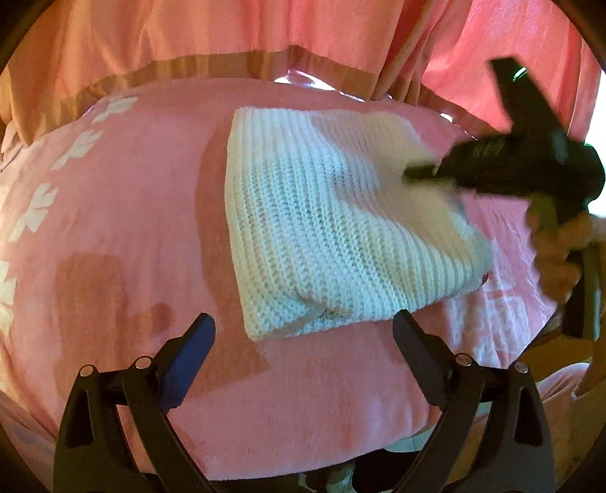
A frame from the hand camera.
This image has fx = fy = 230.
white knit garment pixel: (333, 227)
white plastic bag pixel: not in frame
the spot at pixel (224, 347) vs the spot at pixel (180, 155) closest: the spot at pixel (224, 347)
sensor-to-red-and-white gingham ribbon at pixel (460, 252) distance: red-and-white gingham ribbon not visible
